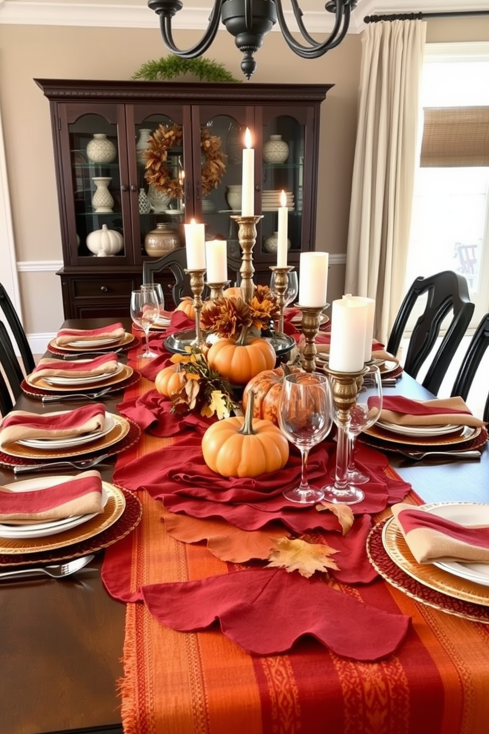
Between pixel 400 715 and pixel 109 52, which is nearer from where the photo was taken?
pixel 400 715

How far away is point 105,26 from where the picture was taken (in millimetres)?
3791

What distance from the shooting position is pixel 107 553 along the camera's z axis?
876 mm

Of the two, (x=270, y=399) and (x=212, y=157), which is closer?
(x=270, y=399)

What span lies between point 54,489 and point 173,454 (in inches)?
11.4

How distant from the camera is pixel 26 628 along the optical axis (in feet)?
2.39

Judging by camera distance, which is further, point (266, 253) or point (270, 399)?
point (266, 253)

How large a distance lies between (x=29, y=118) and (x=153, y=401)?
10.4ft

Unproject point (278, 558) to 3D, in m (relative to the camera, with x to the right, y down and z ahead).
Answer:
(0.05, 0.27, 0.85)

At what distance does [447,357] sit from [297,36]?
314 centimetres

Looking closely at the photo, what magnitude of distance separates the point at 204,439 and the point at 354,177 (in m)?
3.40

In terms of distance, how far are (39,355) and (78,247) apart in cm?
106

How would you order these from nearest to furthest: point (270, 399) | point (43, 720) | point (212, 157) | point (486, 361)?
1. point (43, 720)
2. point (270, 399)
3. point (212, 157)
4. point (486, 361)

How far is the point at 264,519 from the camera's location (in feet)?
3.09

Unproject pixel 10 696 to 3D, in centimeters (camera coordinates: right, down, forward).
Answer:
(-24, 34, 62)

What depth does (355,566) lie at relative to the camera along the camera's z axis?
837 millimetres

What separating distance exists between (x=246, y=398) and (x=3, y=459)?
1.61 feet

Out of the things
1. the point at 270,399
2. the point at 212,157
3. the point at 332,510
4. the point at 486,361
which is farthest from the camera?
the point at 486,361

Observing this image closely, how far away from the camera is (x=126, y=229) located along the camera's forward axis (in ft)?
12.2

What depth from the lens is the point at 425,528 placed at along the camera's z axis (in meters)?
0.82

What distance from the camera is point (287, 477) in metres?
1.07

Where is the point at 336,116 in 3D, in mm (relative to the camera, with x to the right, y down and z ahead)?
(629, -1712, 4131)

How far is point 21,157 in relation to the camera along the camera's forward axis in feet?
13.0
